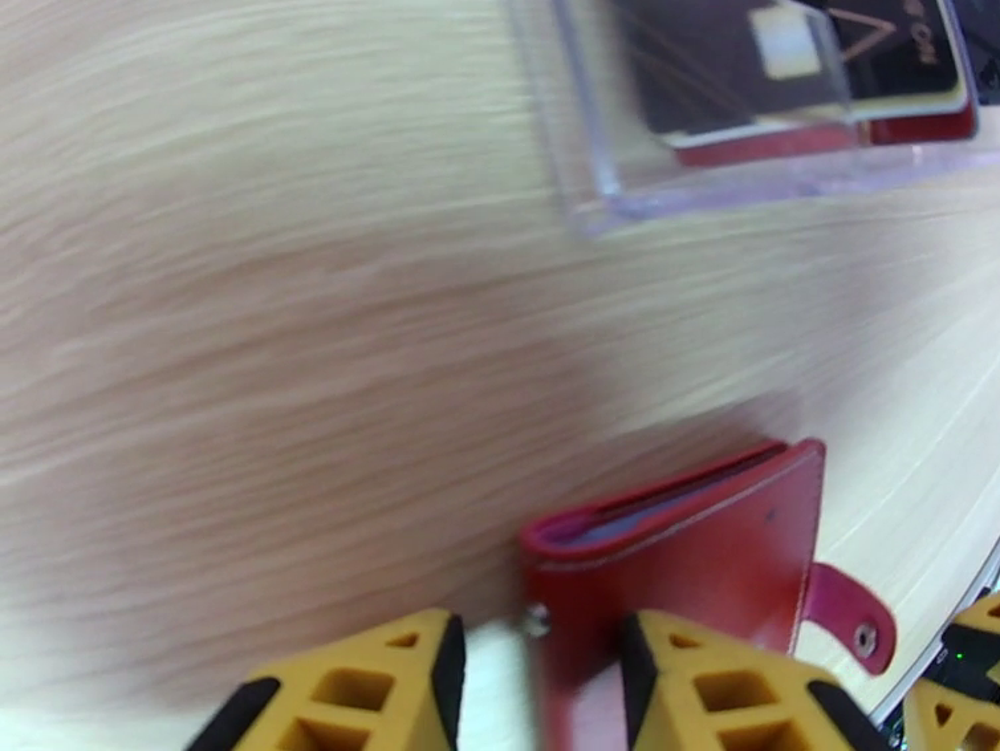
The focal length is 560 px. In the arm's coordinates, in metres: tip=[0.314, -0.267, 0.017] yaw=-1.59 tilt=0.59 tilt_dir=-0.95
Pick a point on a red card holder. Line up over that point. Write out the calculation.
Red card holder: at (708, 544)
Spot straight below the gripper: (550, 631)
Offset right in the picture ≈ 0.032 m
Offset up in the picture ≈ 0.012 m
Picture right, in the arm's axes = (cos(yaw), sin(yaw)) = (cos(-1.59), sin(-1.59)) = (-0.019, -1.000)
Picture up, in the arm's axes = (-sin(yaw), cos(yaw)) = (1.000, -0.019)
Move = offset right × picture right + offset up × picture up = 0.032 × (-0.019, -1.000) + 0.012 × (1.000, -0.019) = (0.011, -0.032) m
New position = tip + move = (0.314, -0.267) + (0.011, -0.032) = (0.325, -0.299) m
Length of the move = √(0.011² + (-0.032)²) = 0.034 m
Lined up before moving (within 0.02 m)? 0.034 ≥ 0.02, so no
